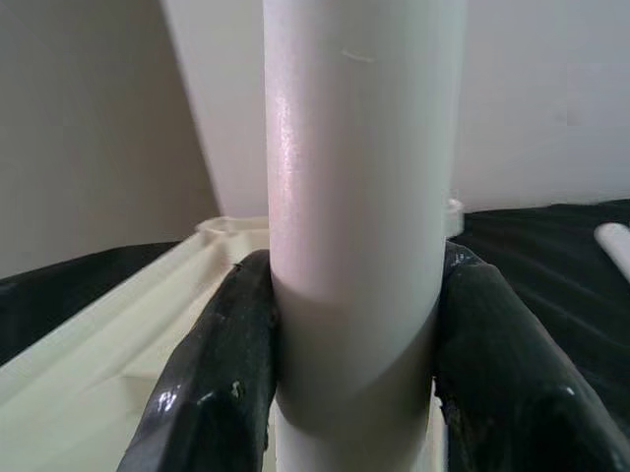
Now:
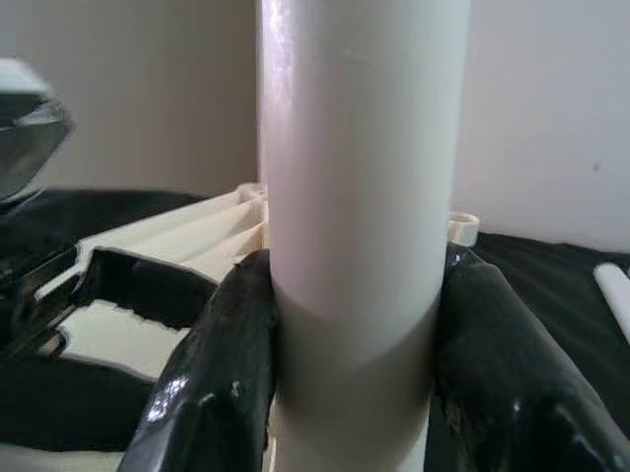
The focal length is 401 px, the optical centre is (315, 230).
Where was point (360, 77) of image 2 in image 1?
moved
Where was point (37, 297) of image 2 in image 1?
out of view
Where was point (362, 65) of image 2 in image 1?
moved
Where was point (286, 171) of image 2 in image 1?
moved
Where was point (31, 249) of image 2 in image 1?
out of view
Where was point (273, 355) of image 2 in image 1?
on the gripper
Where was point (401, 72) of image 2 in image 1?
moved
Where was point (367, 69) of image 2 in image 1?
moved
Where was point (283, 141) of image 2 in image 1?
moved
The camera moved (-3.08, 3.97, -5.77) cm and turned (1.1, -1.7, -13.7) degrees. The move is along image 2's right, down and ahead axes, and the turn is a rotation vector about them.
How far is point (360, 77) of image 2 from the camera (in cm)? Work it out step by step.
Same point in image 1: it moved, so can't triangulate
Depth by eye ≈ 5.8 cm
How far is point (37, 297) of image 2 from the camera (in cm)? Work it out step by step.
Same point in image 1: out of view, so can't triangulate
Depth by eye ≈ 12.4 cm
